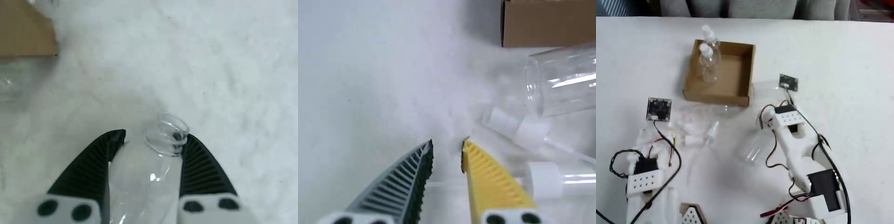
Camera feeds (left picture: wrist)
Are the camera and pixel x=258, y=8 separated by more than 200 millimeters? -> No
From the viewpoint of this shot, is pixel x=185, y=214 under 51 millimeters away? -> No
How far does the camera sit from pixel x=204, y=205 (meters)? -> 0.077
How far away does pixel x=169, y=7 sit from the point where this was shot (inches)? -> 5.3
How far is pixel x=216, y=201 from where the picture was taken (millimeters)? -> 79
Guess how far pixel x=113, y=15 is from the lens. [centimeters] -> 13.7
